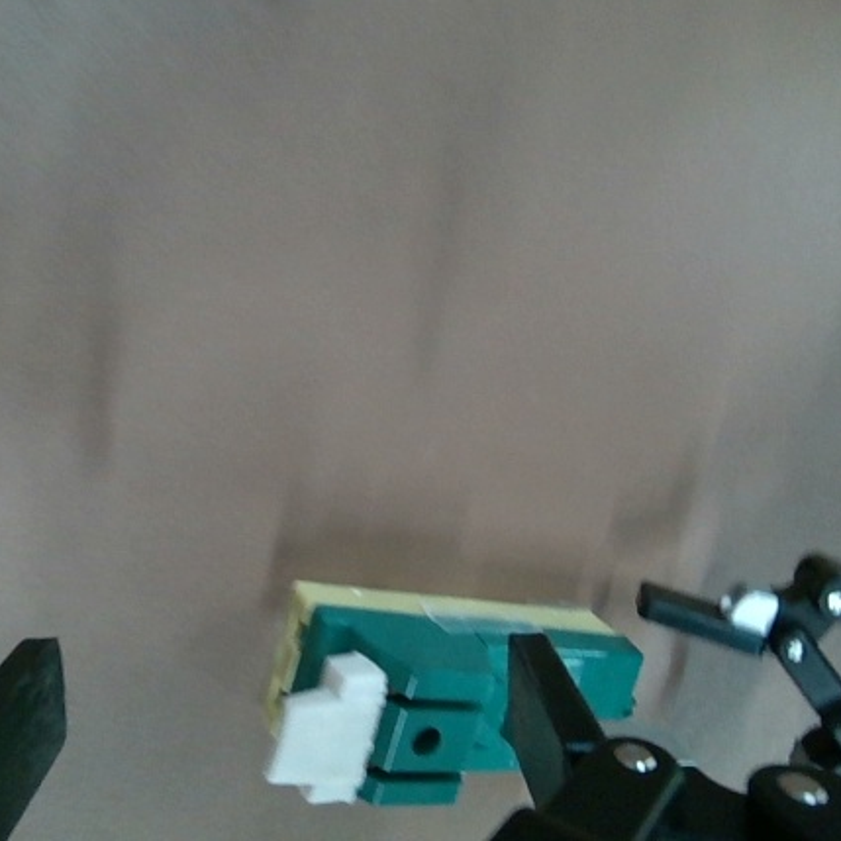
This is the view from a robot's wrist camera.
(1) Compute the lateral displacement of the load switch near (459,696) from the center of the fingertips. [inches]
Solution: 1.8 in right
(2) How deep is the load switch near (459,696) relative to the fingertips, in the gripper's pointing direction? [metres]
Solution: 0.038 m
